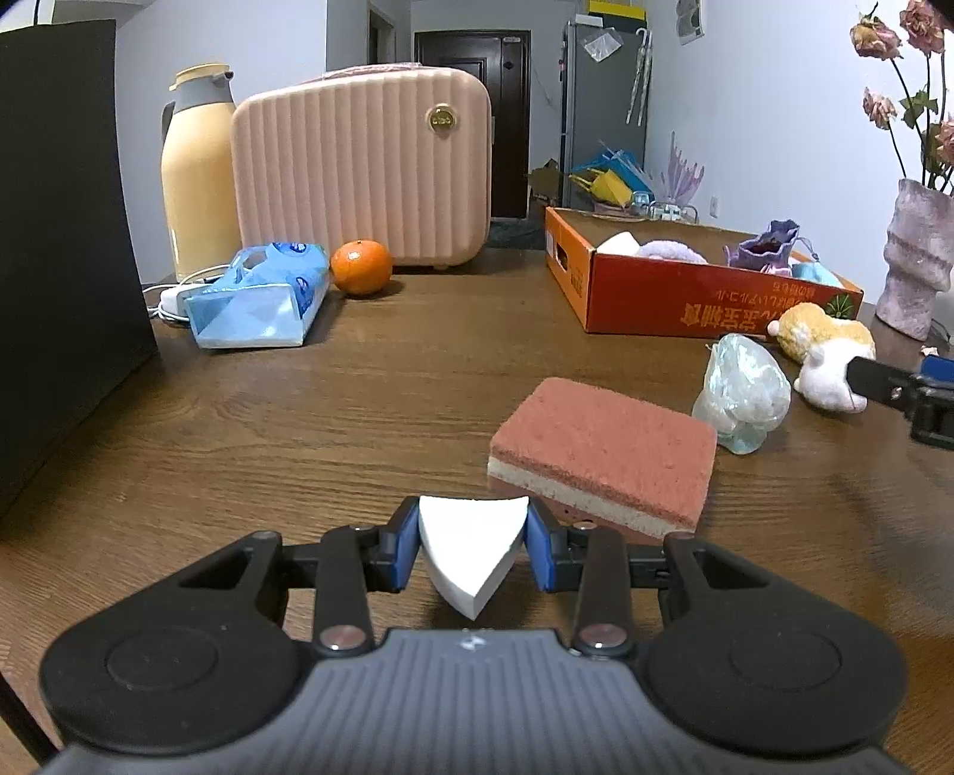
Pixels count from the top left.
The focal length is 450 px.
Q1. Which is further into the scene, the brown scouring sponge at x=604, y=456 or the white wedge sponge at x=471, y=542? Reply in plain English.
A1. The more distant is the brown scouring sponge.

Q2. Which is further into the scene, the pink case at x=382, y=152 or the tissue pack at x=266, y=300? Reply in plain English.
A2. The more distant is the pink case.

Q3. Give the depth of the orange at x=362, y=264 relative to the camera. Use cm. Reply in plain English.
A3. Roughly 41.5 centimetres.

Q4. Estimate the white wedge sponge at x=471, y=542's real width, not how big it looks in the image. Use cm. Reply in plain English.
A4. It's about 2.6 centimetres across.

